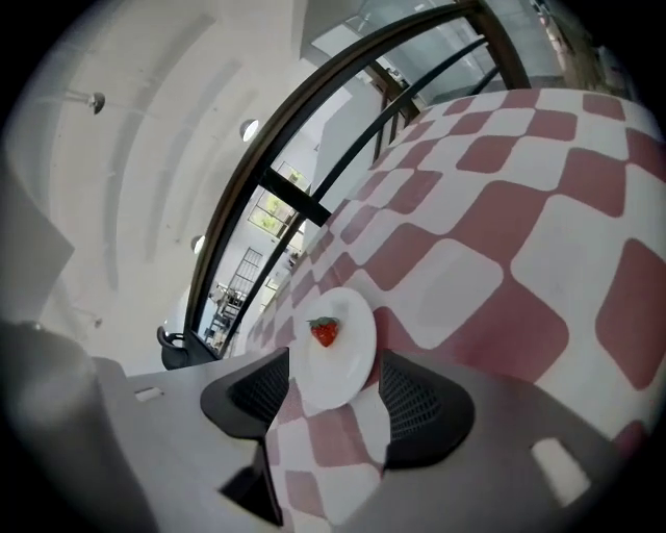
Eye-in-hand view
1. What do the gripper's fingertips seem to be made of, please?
They seem to be made of a black plastic or rubber-like material with a textured inner surface.
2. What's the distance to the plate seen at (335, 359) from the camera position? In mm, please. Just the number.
177
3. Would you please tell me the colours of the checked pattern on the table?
Dusty pink-red and white
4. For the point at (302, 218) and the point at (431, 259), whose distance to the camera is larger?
point at (302, 218)
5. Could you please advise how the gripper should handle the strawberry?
Grip it gently with light pressure, as a strawberry is soft and bruises easily.
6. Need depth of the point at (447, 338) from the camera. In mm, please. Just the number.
99
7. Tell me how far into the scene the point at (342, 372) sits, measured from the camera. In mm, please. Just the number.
159
